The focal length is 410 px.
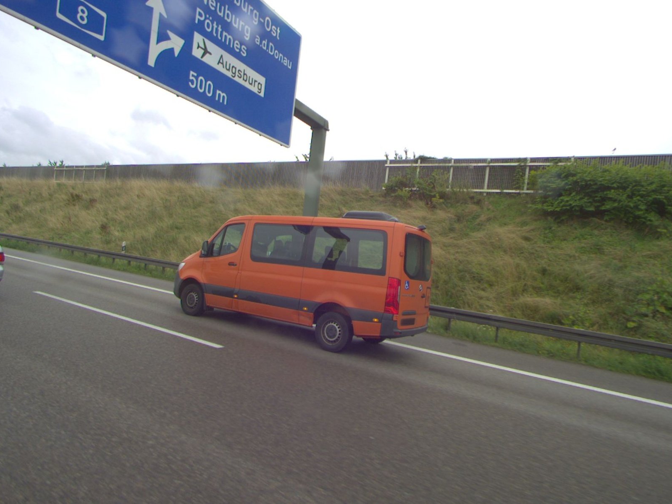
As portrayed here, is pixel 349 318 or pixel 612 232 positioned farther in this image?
pixel 612 232

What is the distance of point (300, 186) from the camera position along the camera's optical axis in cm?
3044

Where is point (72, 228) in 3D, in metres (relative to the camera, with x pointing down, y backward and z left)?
(-1.79, -32.50, 20.85)

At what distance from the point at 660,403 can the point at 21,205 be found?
1965 inches

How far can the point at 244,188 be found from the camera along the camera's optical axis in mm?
33181

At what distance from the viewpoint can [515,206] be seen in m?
21.2

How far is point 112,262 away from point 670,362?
22449mm

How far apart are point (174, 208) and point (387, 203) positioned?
52.9ft

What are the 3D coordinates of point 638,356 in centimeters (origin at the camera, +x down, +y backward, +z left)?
(234, -973, -704)

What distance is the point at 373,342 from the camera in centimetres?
687

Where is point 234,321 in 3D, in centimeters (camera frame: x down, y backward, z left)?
(149, -911, 225)

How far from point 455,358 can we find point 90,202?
37.0 m

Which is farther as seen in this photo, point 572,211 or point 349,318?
point 572,211

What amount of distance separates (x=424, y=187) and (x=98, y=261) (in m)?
17.8

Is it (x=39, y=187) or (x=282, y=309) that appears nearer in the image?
(x=282, y=309)

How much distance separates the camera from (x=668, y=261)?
15.3 metres

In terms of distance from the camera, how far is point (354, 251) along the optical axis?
7.34 meters

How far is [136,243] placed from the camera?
25.8 meters

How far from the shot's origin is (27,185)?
47629 millimetres

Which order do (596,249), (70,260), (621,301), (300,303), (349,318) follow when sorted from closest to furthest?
(349,318) < (300,303) < (621,301) < (596,249) < (70,260)

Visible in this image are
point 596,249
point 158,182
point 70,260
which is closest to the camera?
point 596,249

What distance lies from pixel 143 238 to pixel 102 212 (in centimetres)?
1079

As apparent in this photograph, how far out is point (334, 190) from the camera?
27154 mm
